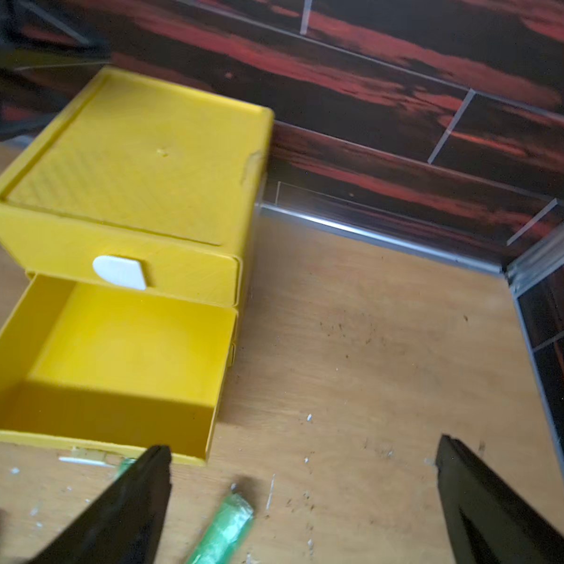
Question: Vertically, in the gripper's view, how far is the yellow drawer at (136,179) from the jaws' center line?
Answer: Up by 41 mm

Question: Vertically, in the gripper's view, how far is the green plastic roll at (227,531) from the jaws' center line?
Answer: Down by 246 mm

Question: which way to nudge the arm for the green plastic roll at (227,531), left or right
Answer: Left

Question: I want to know how far the green plastic roll at (227,531) is from the camera.
Answer: 300 mm

Question: How deep is the yellow drawer at (136,179) relative to the fingertips, in the gripper's pointing direction?
Answer: 204 mm

Question: Tell me the sideways distance I'd have to cover to line up with the yellow drawer at (136,179).
Answer: Left by 135 mm

